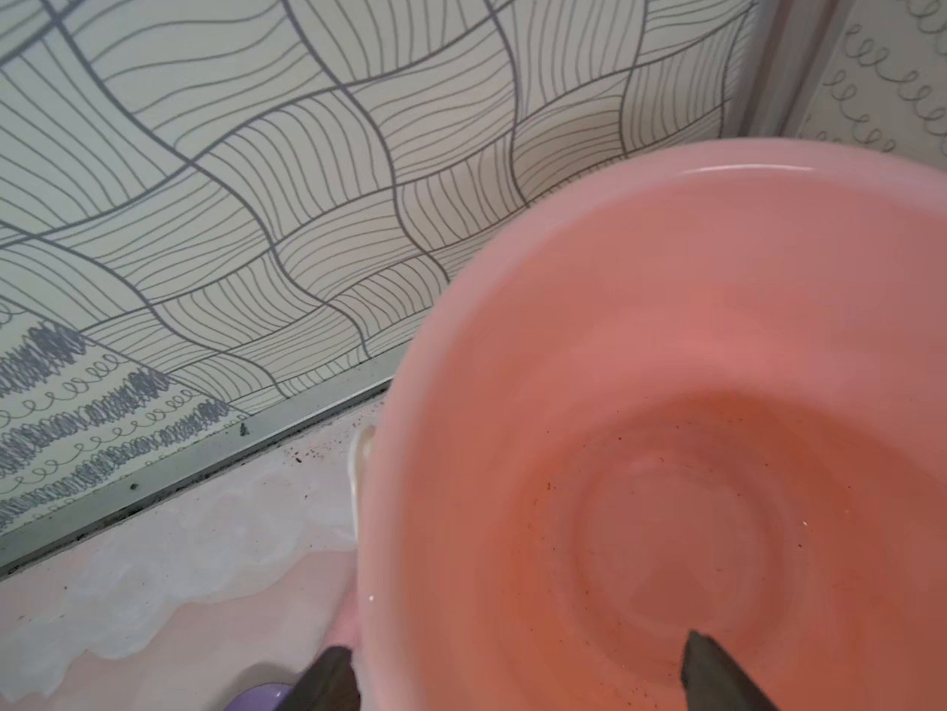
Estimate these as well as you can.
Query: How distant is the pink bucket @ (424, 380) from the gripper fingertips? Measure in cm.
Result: 8.2
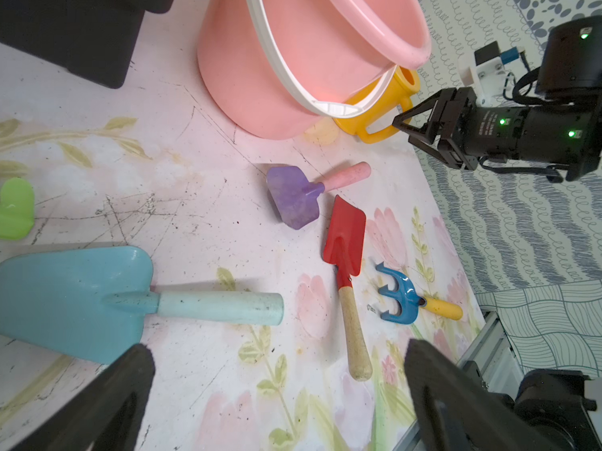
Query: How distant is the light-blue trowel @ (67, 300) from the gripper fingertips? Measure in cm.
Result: 15.7
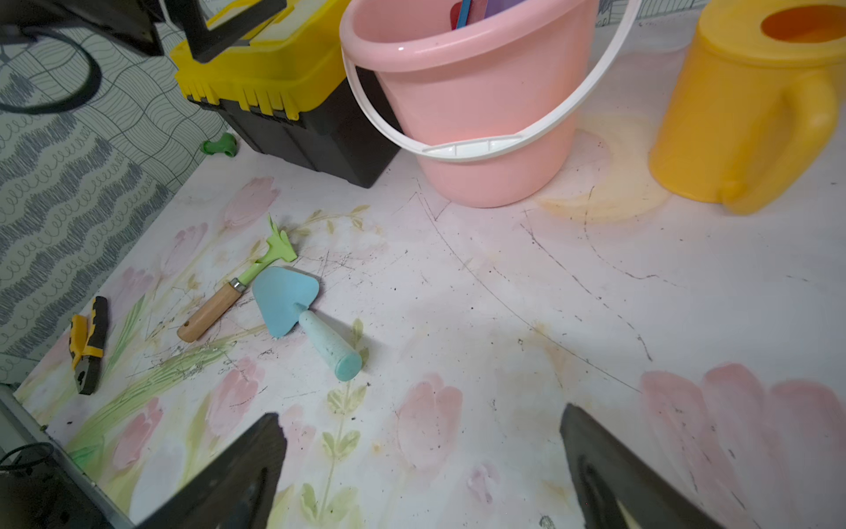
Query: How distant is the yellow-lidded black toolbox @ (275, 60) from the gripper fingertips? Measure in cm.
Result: 33.2
